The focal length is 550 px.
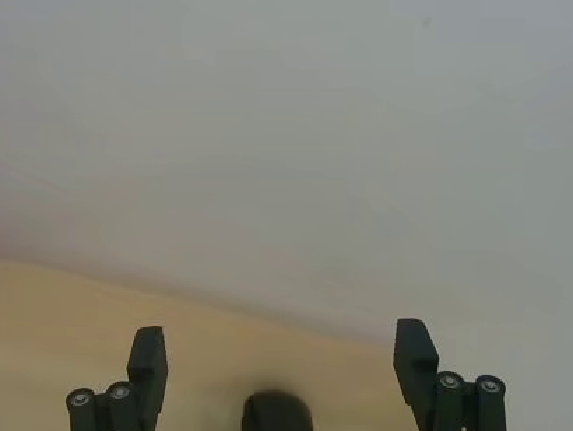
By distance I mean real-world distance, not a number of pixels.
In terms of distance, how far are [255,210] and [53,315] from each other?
0.131 metres

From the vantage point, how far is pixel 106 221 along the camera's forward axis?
34.1 cm

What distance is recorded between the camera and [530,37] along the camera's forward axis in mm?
255

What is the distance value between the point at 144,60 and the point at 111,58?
0.018 meters

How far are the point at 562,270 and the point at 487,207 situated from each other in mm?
63

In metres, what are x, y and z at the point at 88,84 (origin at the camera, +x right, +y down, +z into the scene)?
(-0.108, -0.071, 0.294)

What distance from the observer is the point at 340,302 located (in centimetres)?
35.1

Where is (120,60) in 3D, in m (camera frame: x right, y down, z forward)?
(-0.087, -0.081, 0.283)

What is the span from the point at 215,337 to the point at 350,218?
0.103m

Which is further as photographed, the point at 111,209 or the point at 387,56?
the point at 111,209

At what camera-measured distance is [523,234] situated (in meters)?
0.311

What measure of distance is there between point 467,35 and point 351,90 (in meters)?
0.058

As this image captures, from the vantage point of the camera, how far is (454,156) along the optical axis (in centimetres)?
29.1

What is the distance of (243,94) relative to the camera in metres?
0.285

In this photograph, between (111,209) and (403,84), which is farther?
(111,209)

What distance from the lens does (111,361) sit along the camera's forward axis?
31.3 centimetres

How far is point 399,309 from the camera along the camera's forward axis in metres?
0.348

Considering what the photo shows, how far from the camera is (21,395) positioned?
297mm

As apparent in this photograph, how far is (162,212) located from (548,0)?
229 millimetres

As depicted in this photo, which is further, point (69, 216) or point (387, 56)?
point (69, 216)

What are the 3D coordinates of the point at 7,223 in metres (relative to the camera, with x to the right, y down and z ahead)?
(-0.184, 0.005, 0.352)
